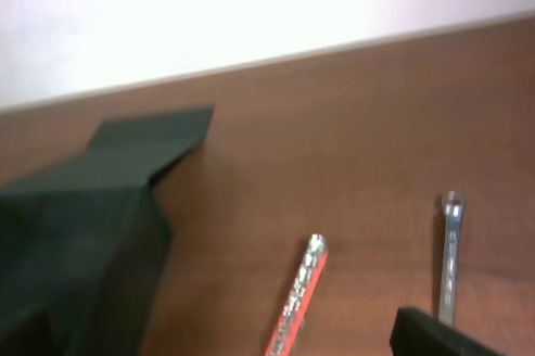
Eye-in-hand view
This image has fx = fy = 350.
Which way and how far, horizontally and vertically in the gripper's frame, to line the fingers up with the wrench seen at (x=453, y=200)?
217 millimetres to the right; 71 millimetres down.
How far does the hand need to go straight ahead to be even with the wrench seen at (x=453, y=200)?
227 millimetres.
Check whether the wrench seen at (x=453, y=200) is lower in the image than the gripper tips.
No.
